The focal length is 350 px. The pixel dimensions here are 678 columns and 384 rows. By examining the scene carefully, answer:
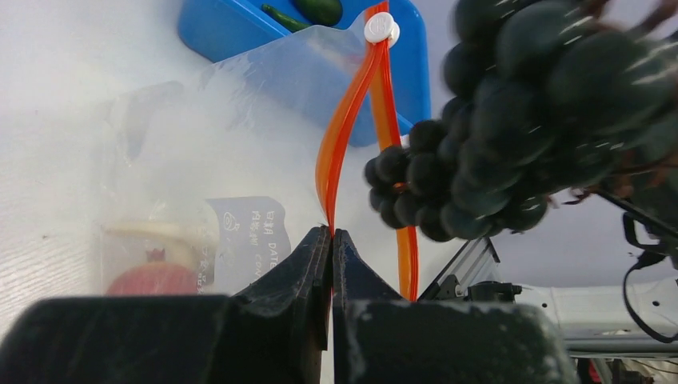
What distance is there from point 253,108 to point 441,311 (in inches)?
18.13

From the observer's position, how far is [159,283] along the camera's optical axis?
332 mm

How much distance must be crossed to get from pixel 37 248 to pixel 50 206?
0.121 ft

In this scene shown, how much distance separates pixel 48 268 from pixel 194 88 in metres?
0.25

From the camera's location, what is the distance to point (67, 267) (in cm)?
29.0

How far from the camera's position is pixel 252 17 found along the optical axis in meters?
0.36

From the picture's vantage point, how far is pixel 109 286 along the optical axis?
0.30m

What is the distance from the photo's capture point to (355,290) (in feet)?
0.27

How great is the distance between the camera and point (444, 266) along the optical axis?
2.223 feet

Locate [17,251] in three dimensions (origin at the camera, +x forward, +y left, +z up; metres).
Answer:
(0.272, 0.259, -0.044)

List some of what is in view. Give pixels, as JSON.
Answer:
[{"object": "grapes", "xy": [520, 120]}, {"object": "red-orange zipper", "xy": [342, 136]}]

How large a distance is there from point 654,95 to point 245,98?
17.05 inches

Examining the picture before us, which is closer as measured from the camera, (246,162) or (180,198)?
(180,198)

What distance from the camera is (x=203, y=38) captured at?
1.348 feet

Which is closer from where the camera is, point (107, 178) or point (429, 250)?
point (107, 178)

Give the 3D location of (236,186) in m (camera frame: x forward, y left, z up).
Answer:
(0.417, 0.129, 0.012)

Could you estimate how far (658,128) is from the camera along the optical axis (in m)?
0.11

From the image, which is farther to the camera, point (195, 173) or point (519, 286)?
point (519, 286)
